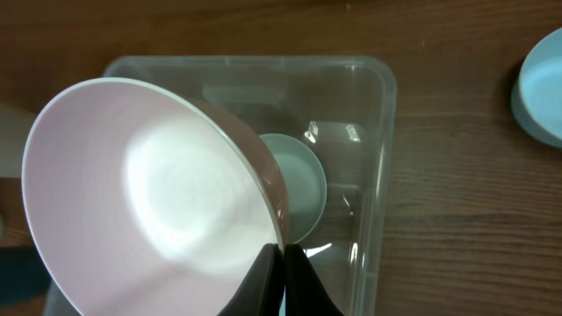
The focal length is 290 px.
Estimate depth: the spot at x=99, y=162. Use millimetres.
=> 137
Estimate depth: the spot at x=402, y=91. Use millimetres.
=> 334
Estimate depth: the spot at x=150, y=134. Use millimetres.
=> 138
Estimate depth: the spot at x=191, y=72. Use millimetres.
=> 267
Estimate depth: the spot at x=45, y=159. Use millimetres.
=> 120
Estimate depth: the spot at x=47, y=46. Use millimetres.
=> 536
